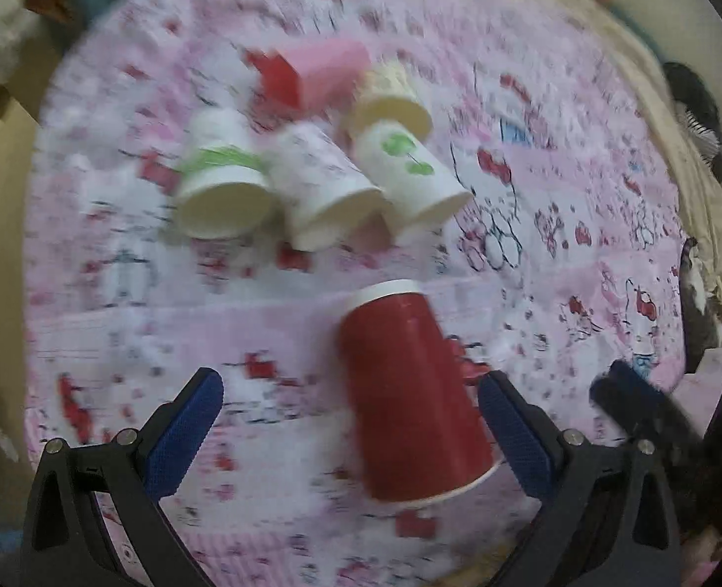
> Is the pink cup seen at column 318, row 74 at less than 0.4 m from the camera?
Yep
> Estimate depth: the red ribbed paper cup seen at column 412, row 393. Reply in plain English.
The camera is 0.158 m from the red ribbed paper cup seen at column 412, row 393.
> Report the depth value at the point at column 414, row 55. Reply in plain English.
It's 0.291 m away.
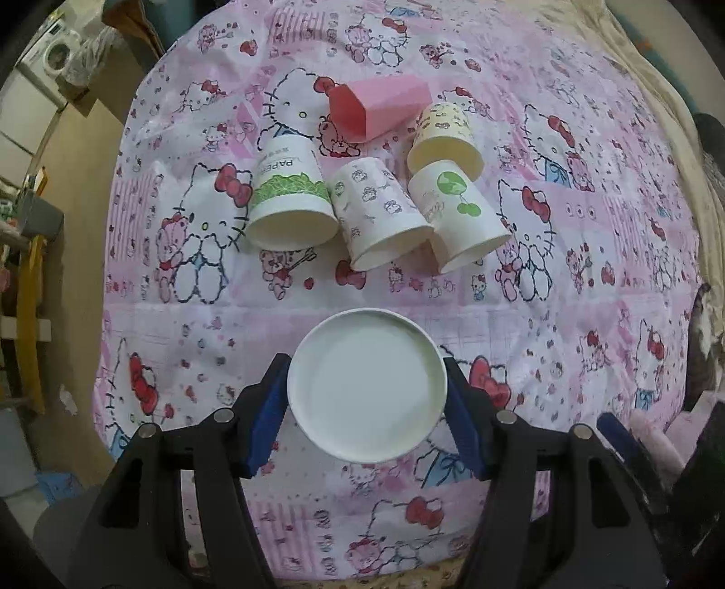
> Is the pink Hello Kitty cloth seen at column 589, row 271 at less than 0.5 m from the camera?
Yep
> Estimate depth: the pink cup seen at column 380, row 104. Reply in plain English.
The camera is 0.212 m from the pink cup seen at column 380, row 104.
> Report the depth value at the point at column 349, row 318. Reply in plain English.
It's 0.095 m away.
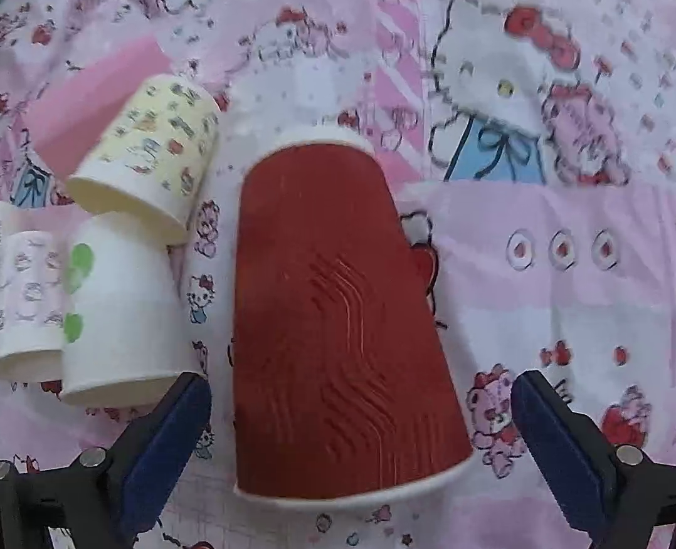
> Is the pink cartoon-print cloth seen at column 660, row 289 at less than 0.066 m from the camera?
Nope
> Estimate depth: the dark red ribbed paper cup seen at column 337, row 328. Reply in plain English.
The camera is 0.108 m from the dark red ribbed paper cup seen at column 337, row 328.
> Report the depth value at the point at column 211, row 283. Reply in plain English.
It's 0.189 m away.
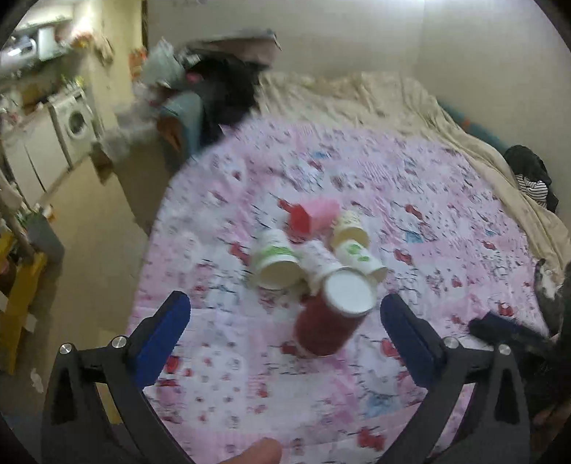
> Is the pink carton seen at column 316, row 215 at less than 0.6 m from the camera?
Yep
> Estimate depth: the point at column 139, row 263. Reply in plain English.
The camera is 0.929 m from the point at column 139, row 263.
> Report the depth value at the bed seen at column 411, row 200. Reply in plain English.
It's 0.550 m away.
